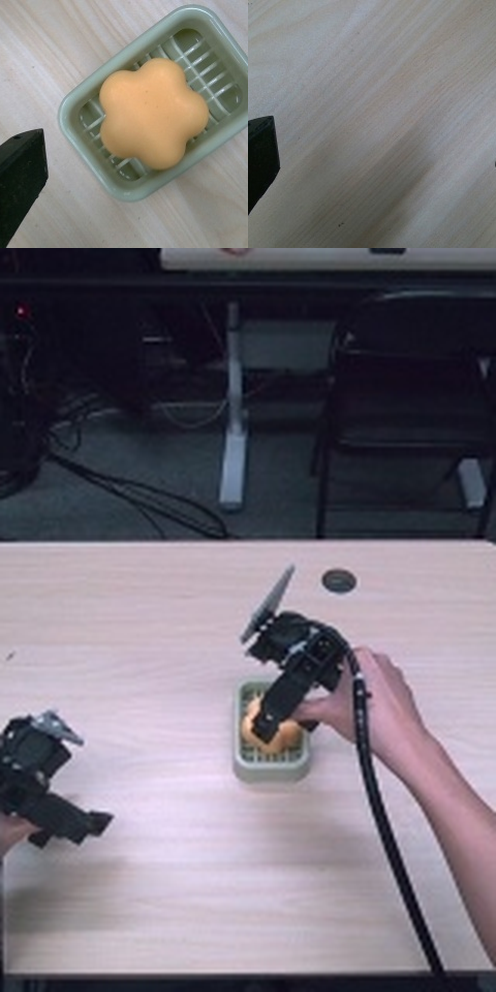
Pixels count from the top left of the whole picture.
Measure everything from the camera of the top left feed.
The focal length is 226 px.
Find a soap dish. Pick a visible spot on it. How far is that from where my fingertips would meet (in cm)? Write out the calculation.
Where the fingertips would meet: pixel (146, 136), depth ≈ 11.2 cm
Soap dish: pixel (241, 78), depth ≈ 14.2 cm
Forward = object depth - fingertip depth = 14.2 - 11.2 = 3.0 cm
Right of the fingertips ≈ 6.2 cm
Down from the fingertips ≈ -3.6 cm
Distance = √(forward² + right² + down²) = √(3.0² + 6.2² + (-3.6)²) = 7.8 cm
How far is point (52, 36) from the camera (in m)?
0.175
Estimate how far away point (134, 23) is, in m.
0.170
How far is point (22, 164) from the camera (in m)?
0.074
